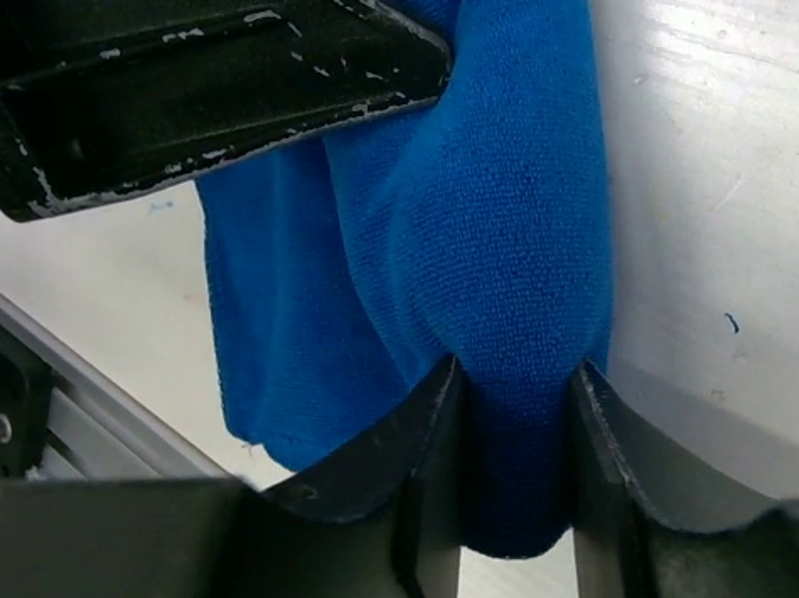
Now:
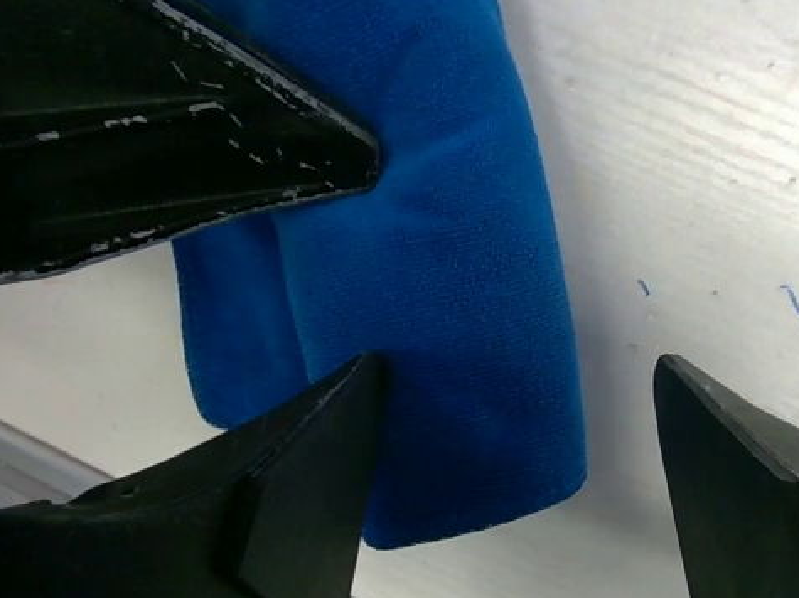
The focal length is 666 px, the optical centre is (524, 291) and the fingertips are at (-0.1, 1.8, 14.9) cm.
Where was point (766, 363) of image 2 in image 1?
out of view
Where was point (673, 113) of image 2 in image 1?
[768, 106]
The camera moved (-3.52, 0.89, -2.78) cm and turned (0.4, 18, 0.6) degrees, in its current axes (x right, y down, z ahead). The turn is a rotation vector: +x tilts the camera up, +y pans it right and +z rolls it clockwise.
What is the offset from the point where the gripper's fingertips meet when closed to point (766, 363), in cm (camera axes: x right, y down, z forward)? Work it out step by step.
In image 1: out of view, so can't triangulate
Depth by eye ≈ 18.3 cm
Right of the camera = (x − centre x) × depth / focal length = (766 − 524) × 18.3 / 666 = 6.6 cm
Down from the camera = (y − centre y) × depth / focal length = (363 − 291) × 18.3 / 666 = 2.0 cm
Offset = (right, down, depth) − fingertips = (6.6, 2.0, 18.3) − (-0.1, 1.8, 14.9) = (6.7, 0.2, 3.4) cm
Between the fingers? no
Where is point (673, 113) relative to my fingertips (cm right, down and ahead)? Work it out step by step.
In image 1: (768, 106)
Lens distortion: small
Without the rotation = (768, 106) rotated by (-0.4, -18, -0.6) degrees = (547, 121)
Parallax in x = 547 − 673 = -126 px
Pixels from centre = 547 − 524 = 23 px
Depth = (focal length × move right − pixels from centre × move ahead) / parallax = (666 × (-3.52) − 23 × (-2.78)) / (-126) = (-2344.32 − (-63.94)) / (-126) = -2280.38 / (-126) = 18.1 cm
Right of the camera = (x − centre x) × depth / focal length = (673 − 524) × 18.1 / 666 = 4.0 cm
Down from the camera = (y − centre y) × depth / focal length = (113 − 291) × 18.1 / 666 = -4.8 cm
Offset = (right, down, depth) − fingertips = (4.0, -4.8, 18.1) − (-0.1, 1.8, 14.9) = (4.1, -6.6, 3.2) cm
Between the fingers? no
